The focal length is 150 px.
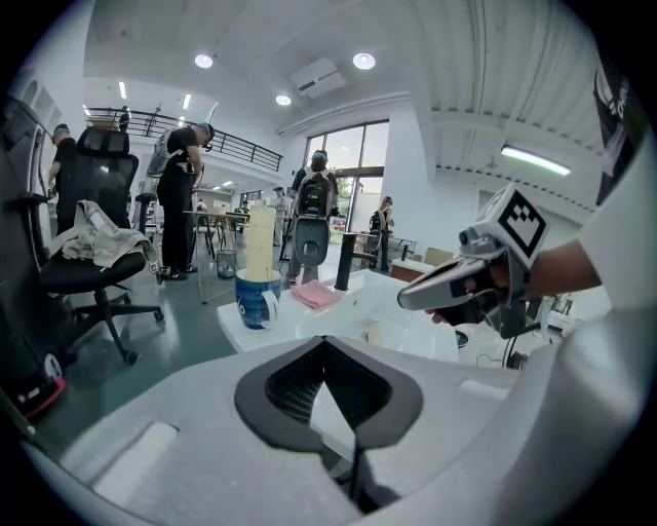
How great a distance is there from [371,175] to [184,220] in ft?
14.980

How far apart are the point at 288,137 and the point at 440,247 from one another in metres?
6.889

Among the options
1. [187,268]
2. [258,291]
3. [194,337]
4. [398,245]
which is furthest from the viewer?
[398,245]

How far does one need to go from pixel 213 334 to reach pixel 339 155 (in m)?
5.752

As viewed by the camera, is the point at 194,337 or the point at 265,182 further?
the point at 265,182

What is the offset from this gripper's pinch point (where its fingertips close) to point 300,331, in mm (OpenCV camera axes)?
(-55, 72, 149)

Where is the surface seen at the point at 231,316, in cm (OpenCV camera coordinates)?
(-17.3, 10.3, 24.8)

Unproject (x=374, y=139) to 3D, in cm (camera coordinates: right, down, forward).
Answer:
(145.9, -373.5, 394.3)

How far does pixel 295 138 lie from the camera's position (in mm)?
5346

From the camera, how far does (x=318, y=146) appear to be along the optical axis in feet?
16.747

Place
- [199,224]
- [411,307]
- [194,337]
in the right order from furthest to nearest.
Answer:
[199,224] > [194,337] > [411,307]

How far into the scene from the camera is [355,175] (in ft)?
14.517

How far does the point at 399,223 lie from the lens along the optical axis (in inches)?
140.32

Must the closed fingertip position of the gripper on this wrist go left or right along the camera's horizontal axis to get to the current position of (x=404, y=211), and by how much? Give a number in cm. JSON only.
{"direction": "right", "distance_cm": 190.8}

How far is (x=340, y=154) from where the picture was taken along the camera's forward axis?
4673 mm

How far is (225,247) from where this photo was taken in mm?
2853

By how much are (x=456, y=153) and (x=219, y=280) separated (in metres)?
4.292

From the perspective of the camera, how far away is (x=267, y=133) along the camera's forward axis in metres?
4.790

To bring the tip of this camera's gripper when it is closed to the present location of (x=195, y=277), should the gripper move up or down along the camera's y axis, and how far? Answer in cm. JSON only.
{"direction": "down", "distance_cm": 12.3}

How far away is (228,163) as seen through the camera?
420.1 cm

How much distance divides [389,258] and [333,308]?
3271 mm

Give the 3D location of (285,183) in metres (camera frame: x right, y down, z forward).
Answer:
(-1.642, -3.119, 5.776)

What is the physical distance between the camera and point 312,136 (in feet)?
17.228

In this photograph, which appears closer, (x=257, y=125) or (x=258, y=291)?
(x=258, y=291)

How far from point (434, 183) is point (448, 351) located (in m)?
4.125

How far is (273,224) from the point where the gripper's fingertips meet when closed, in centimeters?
24.5

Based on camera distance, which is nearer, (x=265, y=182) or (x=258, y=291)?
(x=258, y=291)
